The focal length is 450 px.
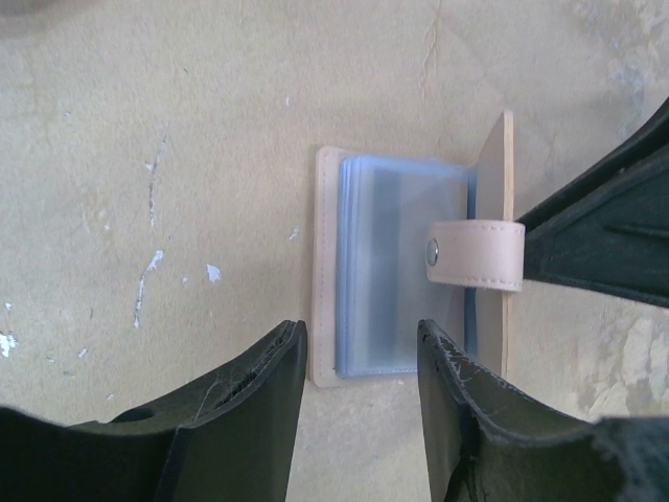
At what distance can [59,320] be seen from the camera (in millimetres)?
171

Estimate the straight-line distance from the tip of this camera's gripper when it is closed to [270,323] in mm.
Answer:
57

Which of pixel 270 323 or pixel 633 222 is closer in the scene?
pixel 633 222

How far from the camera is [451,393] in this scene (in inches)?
3.24

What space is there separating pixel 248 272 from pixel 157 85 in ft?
0.27

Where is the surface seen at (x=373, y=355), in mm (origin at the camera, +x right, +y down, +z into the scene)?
(18, 47, 202)

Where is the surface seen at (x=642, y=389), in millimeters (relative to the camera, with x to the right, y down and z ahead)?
(192, 86, 257)

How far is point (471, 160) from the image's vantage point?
0.23 metres

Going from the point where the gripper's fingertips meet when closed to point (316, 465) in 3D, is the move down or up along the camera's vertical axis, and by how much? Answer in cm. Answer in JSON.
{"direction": "down", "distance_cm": 6.7}

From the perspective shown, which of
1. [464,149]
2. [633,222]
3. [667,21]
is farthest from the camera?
[667,21]

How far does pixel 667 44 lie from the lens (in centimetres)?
28.3

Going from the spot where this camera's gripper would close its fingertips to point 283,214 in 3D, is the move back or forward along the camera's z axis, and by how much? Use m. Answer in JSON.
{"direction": "forward", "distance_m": 0.050}

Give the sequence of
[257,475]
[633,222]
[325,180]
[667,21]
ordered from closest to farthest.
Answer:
1. [257,475]
2. [633,222]
3. [325,180]
4. [667,21]

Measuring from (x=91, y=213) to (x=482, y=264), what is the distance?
14.2 cm

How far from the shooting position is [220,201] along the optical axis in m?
0.19

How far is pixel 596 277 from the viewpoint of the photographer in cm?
14.6

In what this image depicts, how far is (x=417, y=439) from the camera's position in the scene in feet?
0.69

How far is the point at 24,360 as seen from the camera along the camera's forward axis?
0.17 meters

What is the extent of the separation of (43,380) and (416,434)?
153mm

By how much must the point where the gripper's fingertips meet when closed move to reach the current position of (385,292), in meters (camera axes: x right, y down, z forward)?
(0.015, -0.007, 0.059)

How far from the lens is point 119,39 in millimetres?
182

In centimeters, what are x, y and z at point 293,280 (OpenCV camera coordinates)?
(-1.7, 1.3, 19.7)

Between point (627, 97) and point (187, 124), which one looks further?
point (627, 97)

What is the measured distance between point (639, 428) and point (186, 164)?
183mm

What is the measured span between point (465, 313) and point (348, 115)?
10.9cm

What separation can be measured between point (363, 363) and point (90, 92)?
152mm

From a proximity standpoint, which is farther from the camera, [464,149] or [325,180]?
[464,149]
